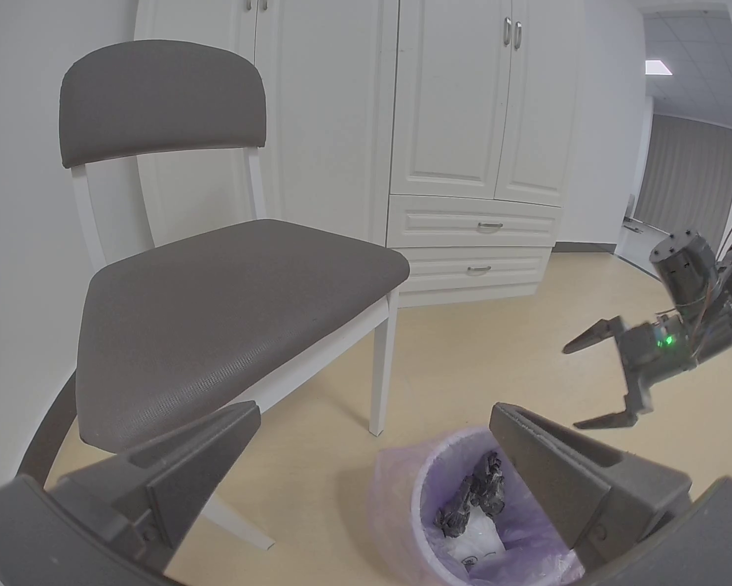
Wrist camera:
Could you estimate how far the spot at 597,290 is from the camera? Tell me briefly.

Approximately 118.8 cm.

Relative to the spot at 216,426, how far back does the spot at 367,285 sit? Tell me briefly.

20.0 cm behind.

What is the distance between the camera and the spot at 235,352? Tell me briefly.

17.5 cm from the camera.

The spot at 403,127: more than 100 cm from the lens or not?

No

